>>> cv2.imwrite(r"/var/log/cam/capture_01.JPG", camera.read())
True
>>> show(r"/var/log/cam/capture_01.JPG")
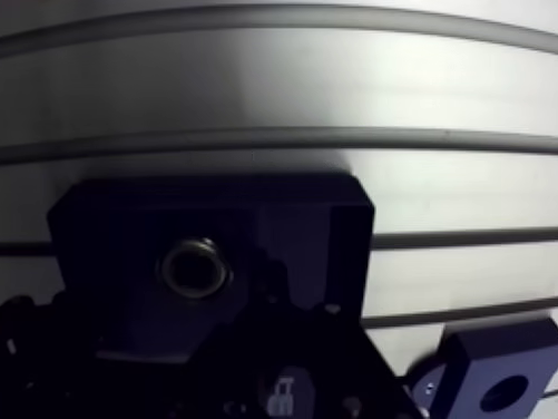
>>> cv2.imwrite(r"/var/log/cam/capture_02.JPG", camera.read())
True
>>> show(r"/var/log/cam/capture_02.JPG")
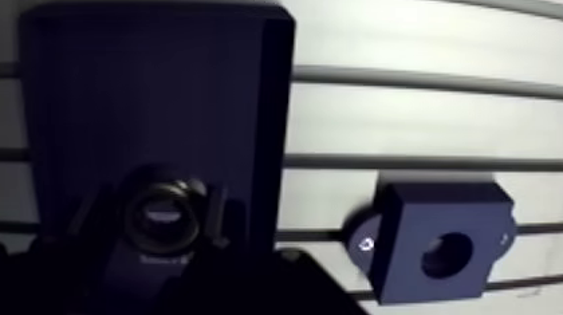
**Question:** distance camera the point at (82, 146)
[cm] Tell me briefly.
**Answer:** The scene depth at the point at (82, 146) is 25.7 cm.

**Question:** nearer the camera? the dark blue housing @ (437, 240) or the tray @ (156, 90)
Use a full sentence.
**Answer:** For the dark blue housing @ (437, 240) versus the tray @ (156, 90), closer to the camera is the tray.

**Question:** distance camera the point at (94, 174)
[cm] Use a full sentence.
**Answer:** The distance from the camera to the point at (94, 174) is 26.5 cm.

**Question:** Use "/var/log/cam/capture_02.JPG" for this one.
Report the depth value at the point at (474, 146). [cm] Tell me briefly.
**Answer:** The point at (474, 146) sits 29.3 cm from the camera.

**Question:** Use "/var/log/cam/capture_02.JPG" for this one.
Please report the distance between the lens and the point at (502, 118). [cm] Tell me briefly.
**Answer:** The point at (502, 118) sits 28.7 cm from the camera.

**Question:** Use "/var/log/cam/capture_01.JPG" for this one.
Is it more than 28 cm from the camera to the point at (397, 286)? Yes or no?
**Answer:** No

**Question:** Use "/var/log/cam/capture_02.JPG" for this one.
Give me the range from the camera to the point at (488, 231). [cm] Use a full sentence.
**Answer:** The range from the camera to the point at (488, 231) is 29.2 cm.

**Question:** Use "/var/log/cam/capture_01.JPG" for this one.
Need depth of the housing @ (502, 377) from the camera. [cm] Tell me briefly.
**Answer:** The housing @ (502, 377) lies at roughly 21.2 cm from the camera.

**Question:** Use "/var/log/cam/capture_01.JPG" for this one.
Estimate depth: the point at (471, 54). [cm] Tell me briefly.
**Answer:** The point at (471, 54) is at a depth of 15.9 cm.

